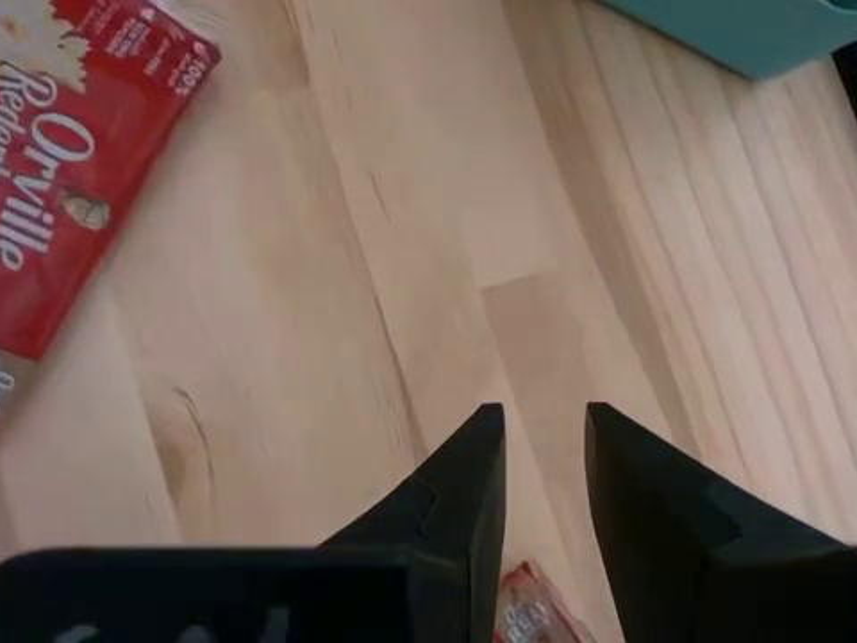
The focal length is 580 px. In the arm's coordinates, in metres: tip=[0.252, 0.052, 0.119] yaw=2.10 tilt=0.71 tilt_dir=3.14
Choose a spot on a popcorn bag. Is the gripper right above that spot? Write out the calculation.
Popcorn bag: pixel (65, 77)
Spot straight below the gripper: (384, 441)
Offset right in the image ~ -0.121 m
Offset up in the image ~ 0.118 m
Image right, in the arm's axes = (cos(yaw), sin(yaw)) = (cos(2.10), sin(2.10)) = (-0.505, 0.863)
Image up, in the arm's axes = (-sin(yaw), cos(yaw)) = (-0.863, -0.505)
Move = offset right * image right + offset up * image up = -0.121 * (-0.505, 0.863) + 0.118 * (-0.863, -0.505) = (-0.041, -0.164) m
Target = tip + move = (0.252, 0.052) + (-0.041, -0.164) = (0.211, -0.112) m
Length of the move = sqrt((-0.041)**2 + (-0.164)**2) = 0.169 m
Lined up (within 0.02 m)? 0.169 >= 0.02, so no
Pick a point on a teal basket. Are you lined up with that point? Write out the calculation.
Teal basket: pixel (759, 34)
Spot straight below the gripper: (384, 441)
Offset right in the image ~ 0.199 m
Offset up in the image ~ 0.233 m
Image right, in the arm's axes = (cos(yaw), sin(yaw)) = (cos(2.10), sin(2.10)) = (-0.505, 0.863)
Image up, in the arm's axes = (-sin(yaw), cos(yaw)) = (-0.863, -0.505)
Move = offset right * image right + offset up * image up = 0.199 * (-0.505, 0.863) + 0.233 * (-0.863, -0.505) = (-0.302, 0.054) m
Target = tip + move = (0.252, 0.052) + (-0.302, 0.054) = (-0.050, 0.106) m
Length of the move = sqrt((-0.302)**2 + 0.054**2) = 0.307 m
Lined up (within 0.02 m)? 0.307 >= 0.02, so no
